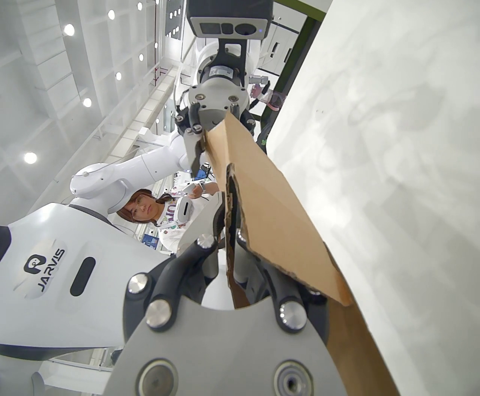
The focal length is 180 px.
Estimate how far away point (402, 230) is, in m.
0.175
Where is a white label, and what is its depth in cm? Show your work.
Position in the image: (217, 70)
Opposite edges: (210, 70), (233, 73)
Size in pixels = √((233 − 210)² + (73 − 70)²) = 23 px
True size ≈ 2.9 cm
Depth = focal length × true size ÷ size in pixels = 180 × 2.9 ÷ 23 = 22.7 cm
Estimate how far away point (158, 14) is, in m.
5.314
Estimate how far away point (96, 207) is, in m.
0.444
